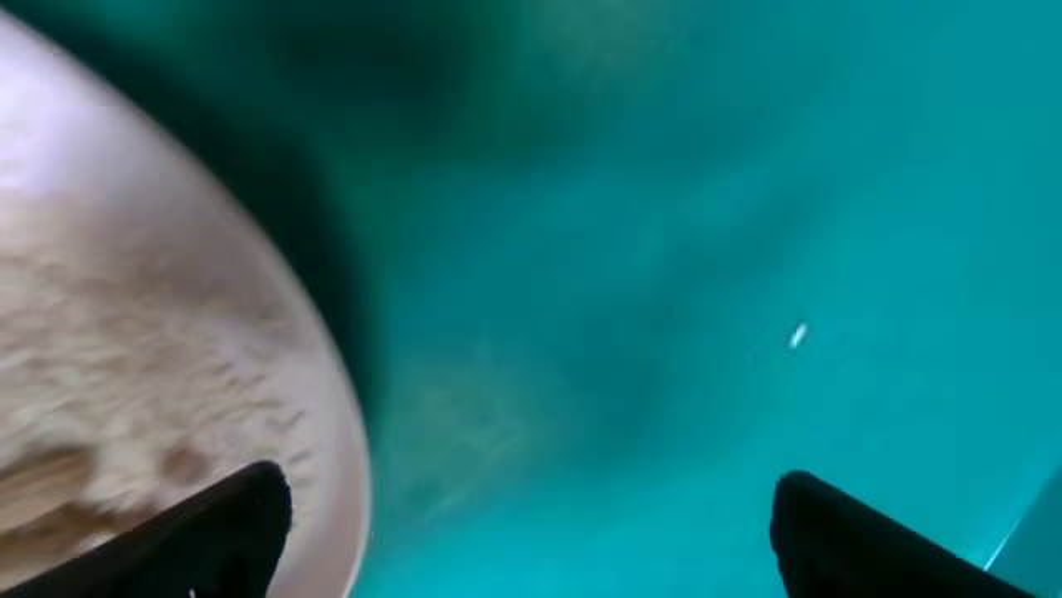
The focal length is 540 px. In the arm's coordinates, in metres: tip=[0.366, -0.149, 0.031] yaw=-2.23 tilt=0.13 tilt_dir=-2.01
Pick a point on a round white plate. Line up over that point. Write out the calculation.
Round white plate: at (87, 155)
Where the gripper would land: (509, 385)
Gap right in the picture ≈ -0.070 m
Gap up in the picture ≈ 0.055 m
Picture right, in the arm's axes = (cos(yaw), sin(yaw)) = (cos(-2.23), sin(-2.23)) = (-0.612, -0.790)
Picture up, in the arm's axes = (-sin(yaw), cos(yaw)) = (0.790, -0.612)
Move = gap right × picture right + gap up × picture up = -0.070 × (-0.612, -0.790) + 0.055 × (0.790, -0.612) = (0.086, 0.022) m
New position = tip + move = (0.366, -0.149) + (0.086, 0.022) = (0.452, -0.127) m
Length of the move = √(0.086² + 0.022²) = 0.089 m
Already lined up (within 0.02 m)? 0.089 ≥ 0.02, so no
